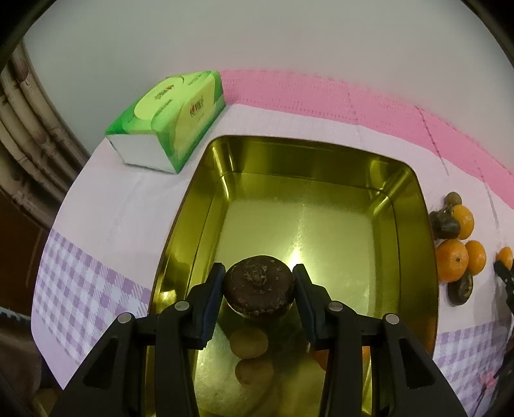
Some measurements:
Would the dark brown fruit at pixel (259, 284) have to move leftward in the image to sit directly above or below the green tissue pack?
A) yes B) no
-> A
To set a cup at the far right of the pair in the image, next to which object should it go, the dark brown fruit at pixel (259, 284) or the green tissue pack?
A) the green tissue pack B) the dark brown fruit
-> B
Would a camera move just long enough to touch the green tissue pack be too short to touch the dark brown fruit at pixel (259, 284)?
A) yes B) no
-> B
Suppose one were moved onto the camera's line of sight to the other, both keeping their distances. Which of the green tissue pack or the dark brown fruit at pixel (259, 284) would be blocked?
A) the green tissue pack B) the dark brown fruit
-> A
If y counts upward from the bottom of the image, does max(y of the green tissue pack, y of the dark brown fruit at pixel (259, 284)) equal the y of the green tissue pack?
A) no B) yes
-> B
